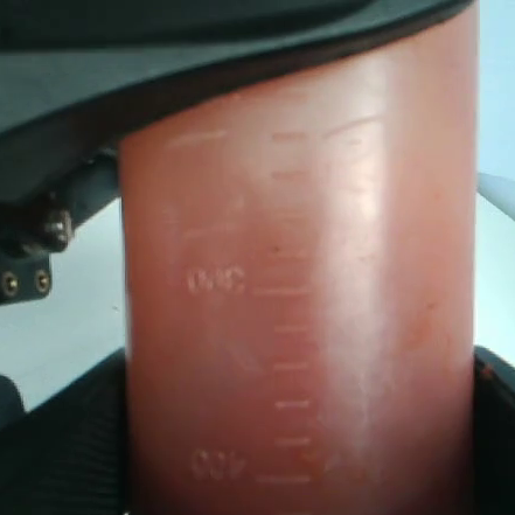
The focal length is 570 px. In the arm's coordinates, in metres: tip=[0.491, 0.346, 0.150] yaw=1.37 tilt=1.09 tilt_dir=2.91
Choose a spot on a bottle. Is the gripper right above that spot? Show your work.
Bottle: pixel (293, 303)
Spot straight below the gripper: (299, 418)
Offset right in the image ≈ -0.006 m
Offset up in the image ≈ -0.005 m (measured parallel to the ground, though from here the point appears above the landing spot)
Image right, in the arm's axes = (cos(yaw), sin(yaw)) = (cos(1.37), sin(1.37)) = (0.199, 0.980)
Image up, in the arm's axes = (-sin(yaw), cos(yaw)) = (-0.980, 0.199)
Move = offset right × image right + offset up × image up = -0.006 × (0.199, 0.980) + (-0.005) × (-0.980, 0.199) = (0.004, -0.007) m
New position = tip + move = (0.491, 0.346) + (0.004, -0.007) = (0.495, 0.339) m
Length of the move = √(0.004² + (-0.007)²) = 0.008 m
Lined up (within 0.02 m)? 0.008 < 0.02, so yes
